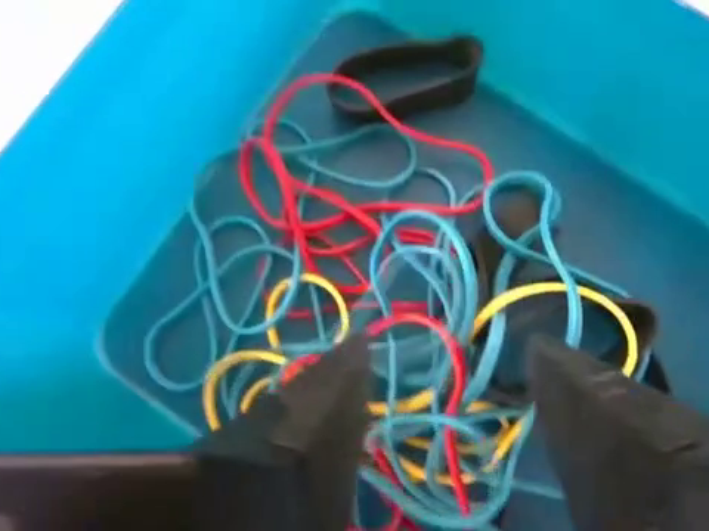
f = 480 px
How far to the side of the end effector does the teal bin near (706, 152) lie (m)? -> 0.084 metres right
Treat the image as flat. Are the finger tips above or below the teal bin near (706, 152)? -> below
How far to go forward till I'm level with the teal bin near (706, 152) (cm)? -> roughly 5.7 centimetres
